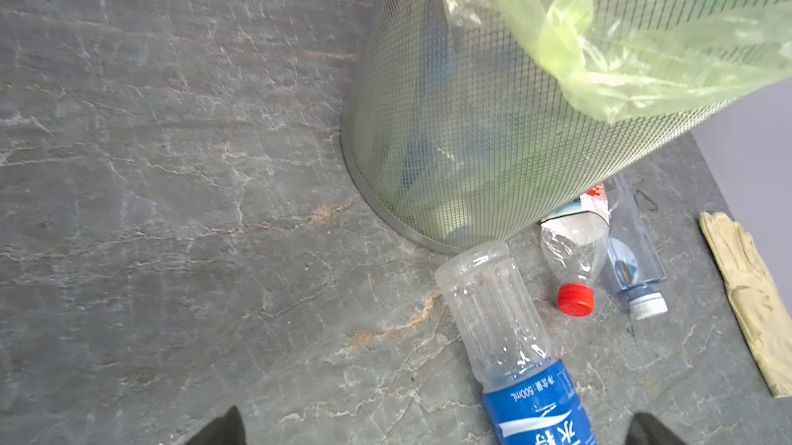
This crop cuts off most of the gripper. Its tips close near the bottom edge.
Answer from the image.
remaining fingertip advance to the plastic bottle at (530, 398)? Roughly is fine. around 13 centimetres
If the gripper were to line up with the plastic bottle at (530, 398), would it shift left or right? right
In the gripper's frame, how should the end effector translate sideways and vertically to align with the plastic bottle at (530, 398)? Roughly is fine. right: 8 centimetres, down: 14 centimetres
